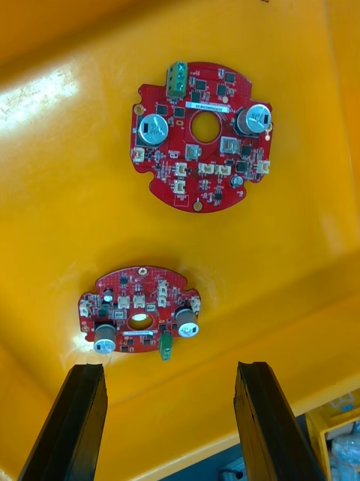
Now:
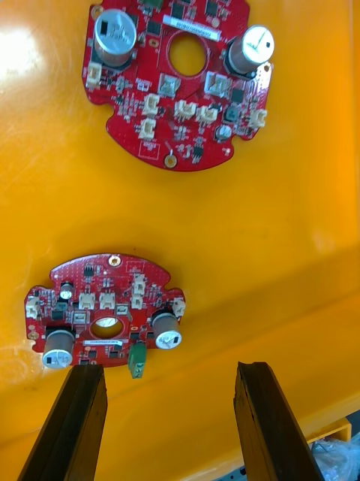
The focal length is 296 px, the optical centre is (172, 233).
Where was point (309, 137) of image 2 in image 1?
[309, 170]
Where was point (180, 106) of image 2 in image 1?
[202, 168]
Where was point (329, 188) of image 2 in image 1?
[330, 207]
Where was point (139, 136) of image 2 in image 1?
[174, 191]
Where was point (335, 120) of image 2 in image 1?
[331, 154]
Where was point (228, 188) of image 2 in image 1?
[244, 216]
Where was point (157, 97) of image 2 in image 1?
[185, 164]
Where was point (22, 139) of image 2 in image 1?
[89, 199]
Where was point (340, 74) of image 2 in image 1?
[332, 118]
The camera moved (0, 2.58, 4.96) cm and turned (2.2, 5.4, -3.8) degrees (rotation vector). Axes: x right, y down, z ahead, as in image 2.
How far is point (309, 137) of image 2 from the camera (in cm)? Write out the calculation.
In image 1: (309, 170)
Lens distortion: small
With the camera's turn undone = (309, 170) rotated by (-2.2, -5.4, 3.8) degrees = (279, 192)
Parallax in y = 192 − 137 = 55 px
Pixels from centre = 192 − 233 = -41 px
Depth = (focal length × move down − pixels from centre × move ahead) / parallax = (296 × 2.58 − (-41) × 4.96) / 55 = (763.68 − (-203.36)) / 55 = 967.04 / 55 = 17.6 cm
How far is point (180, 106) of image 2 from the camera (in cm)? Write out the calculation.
In image 1: (202, 168)
Lens distortion: small
With the camera's turn undone = (202, 168) rotated by (-2.2, -5.4, 3.8) degrees = (178, 181)
Parallax in y = 181 − 106 = 75 px
Pixels from centre = 181 − 233 = -52 px
Depth = (focal length × move down − pixels from centre × move ahead) / parallax = (296 × 2.58 − (-52) × 4.96) / 75 = (763.68 − (-257.92)) / 75 = 1021.6 / 75 = 13.6 cm
